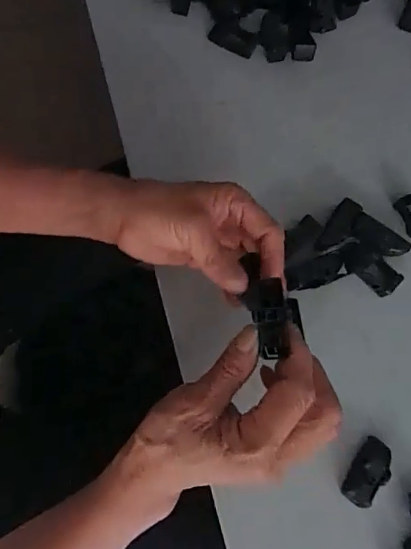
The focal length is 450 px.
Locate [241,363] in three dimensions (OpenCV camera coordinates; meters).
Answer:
(0.021, 0.049, 0.276)

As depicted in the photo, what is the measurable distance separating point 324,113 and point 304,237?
5.36 inches

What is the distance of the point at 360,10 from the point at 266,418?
0.422m

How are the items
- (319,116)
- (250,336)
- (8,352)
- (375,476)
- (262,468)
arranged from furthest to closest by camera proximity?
(8,352)
(319,116)
(375,476)
(250,336)
(262,468)

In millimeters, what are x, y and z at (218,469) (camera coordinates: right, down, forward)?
(7, 101, 262)

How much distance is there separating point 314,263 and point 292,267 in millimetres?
18

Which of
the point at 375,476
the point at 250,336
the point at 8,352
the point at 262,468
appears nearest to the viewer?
the point at 262,468

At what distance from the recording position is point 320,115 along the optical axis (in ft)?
1.386

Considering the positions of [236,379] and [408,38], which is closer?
[236,379]

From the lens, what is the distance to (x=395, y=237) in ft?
1.239

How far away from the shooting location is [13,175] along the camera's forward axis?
0.317m

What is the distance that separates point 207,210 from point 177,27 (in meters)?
0.266

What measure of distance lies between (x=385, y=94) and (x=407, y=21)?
0.099 m

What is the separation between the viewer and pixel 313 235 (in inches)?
14.95

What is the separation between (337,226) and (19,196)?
0.255 metres

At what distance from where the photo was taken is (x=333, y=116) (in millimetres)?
420

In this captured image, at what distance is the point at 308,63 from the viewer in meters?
0.425

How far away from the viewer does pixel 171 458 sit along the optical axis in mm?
272

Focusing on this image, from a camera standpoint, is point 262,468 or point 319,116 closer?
point 262,468

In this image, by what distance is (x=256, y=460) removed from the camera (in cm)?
25.0

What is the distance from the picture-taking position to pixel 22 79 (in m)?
0.391

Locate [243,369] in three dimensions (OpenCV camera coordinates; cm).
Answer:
(2.1, 5.2, 27.5)

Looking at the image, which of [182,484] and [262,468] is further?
[182,484]
